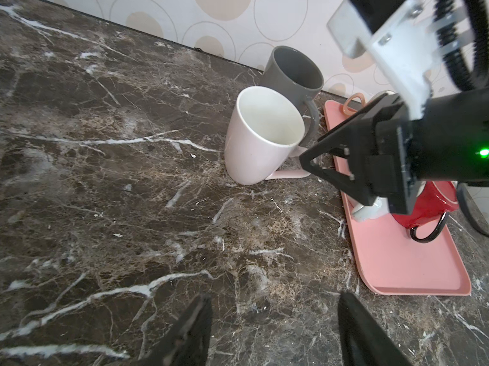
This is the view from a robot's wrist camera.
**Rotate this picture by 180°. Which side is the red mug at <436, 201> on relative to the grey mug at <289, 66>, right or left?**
Left.

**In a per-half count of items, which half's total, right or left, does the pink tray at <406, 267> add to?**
Right.

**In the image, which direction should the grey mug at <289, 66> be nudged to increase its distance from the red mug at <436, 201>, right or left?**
Left.

